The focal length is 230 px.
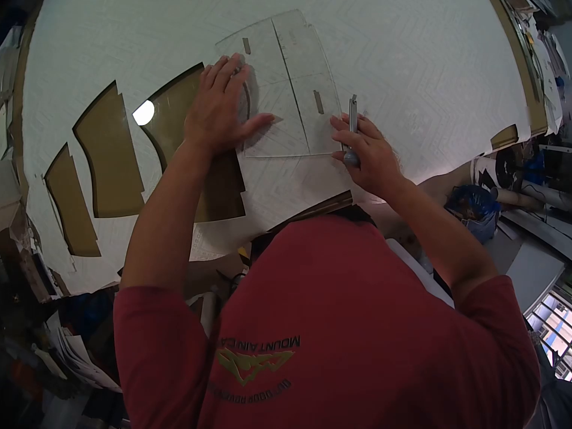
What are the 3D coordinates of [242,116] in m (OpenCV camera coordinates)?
(-0.073, -0.159, 0.348)

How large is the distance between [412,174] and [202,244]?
0.413 meters

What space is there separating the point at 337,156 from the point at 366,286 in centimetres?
22.3

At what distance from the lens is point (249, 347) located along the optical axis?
190 millimetres

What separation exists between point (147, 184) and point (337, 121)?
0.350m

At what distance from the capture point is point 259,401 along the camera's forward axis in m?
0.138

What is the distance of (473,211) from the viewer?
4.081 ft

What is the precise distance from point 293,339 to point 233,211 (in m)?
0.255

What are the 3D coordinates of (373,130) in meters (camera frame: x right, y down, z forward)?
(0.137, -0.133, 0.328)

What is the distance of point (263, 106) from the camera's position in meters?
0.341

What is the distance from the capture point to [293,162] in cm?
37.3

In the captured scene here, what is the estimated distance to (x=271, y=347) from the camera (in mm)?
187

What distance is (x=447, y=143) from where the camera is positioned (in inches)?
14.53

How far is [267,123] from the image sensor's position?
34.5 centimetres

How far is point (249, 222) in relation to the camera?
0.393 meters

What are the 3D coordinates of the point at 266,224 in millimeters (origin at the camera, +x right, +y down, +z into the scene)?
(-33, 18, 393)
